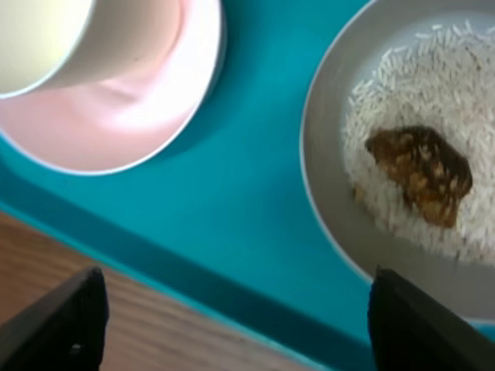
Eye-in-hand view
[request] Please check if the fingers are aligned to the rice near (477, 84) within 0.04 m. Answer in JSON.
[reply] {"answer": false}
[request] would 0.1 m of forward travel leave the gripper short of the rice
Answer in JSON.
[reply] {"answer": false}
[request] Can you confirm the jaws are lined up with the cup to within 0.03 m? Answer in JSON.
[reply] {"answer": false}
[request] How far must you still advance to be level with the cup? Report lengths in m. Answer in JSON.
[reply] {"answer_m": 0.05}
